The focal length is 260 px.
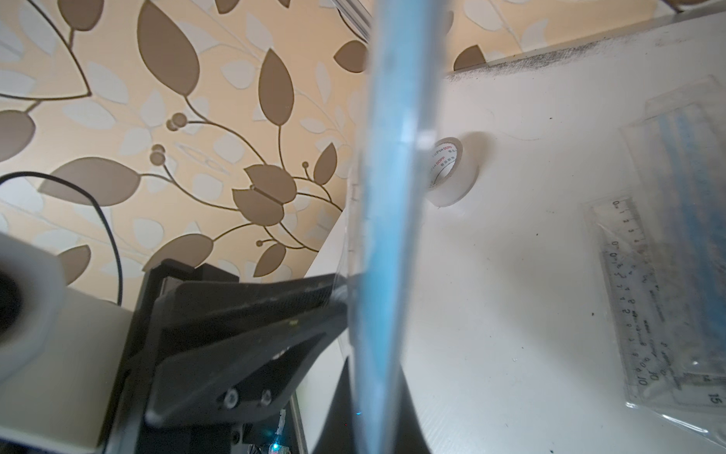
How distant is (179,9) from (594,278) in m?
0.780

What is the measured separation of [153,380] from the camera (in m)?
0.105

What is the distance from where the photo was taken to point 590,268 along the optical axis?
9.24 inches

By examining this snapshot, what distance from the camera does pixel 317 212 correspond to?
757mm

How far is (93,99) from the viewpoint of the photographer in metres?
0.496

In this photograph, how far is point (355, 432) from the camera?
0.064m

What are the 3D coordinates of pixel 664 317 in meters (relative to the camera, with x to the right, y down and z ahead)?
(0.223, 0.062, 0.191)

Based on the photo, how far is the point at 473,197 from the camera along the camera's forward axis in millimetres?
373

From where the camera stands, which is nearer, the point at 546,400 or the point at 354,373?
the point at 354,373

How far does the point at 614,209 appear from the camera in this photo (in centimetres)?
23.8

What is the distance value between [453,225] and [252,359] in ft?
1.078

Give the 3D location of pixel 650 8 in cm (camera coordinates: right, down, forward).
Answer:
(33.4, -23.7, 29.0)

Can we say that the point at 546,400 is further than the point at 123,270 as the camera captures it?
No

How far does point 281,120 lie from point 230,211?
249 millimetres

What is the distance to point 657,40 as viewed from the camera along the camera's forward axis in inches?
10.43

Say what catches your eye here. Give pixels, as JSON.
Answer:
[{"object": "pouch", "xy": [389, 194]}, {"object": "clear ruler", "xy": [639, 307]}]

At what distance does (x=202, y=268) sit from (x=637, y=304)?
312 mm

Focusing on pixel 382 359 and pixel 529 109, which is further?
pixel 529 109
